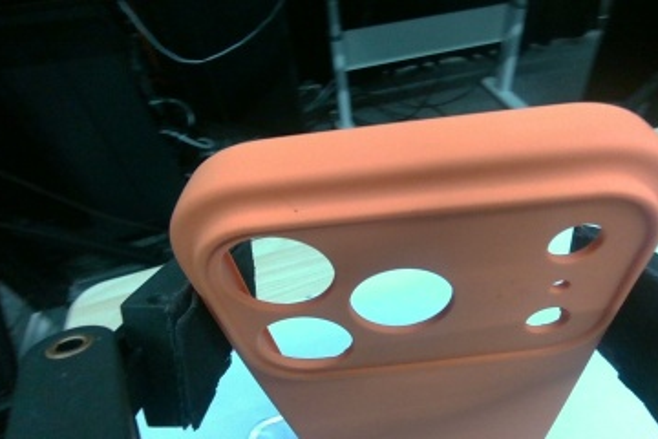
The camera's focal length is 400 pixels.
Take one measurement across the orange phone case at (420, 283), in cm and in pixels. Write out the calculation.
Actual size ≈ 7.3 cm
Opposite edges: (208, 306), (646, 260)
Size in pixels = √((646 - 208)² + (306 - 260)²) = 440 px
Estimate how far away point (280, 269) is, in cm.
35.0
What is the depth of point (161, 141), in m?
1.132
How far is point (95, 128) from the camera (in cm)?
104.3
